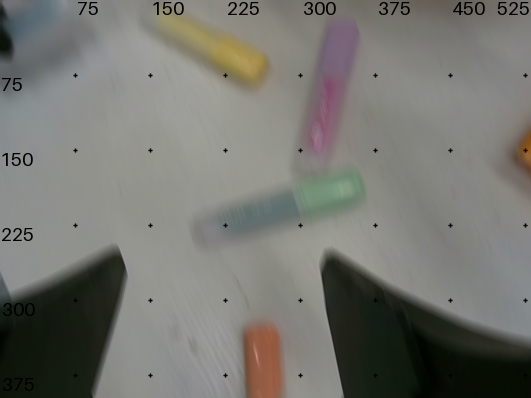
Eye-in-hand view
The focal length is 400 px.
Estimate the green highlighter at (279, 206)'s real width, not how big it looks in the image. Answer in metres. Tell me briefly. Edge to edge, the green highlighter at (279, 206) spans 0.023m.
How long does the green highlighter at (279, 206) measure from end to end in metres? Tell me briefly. From one end to the other, the green highlighter at (279, 206) is roughly 0.123m.
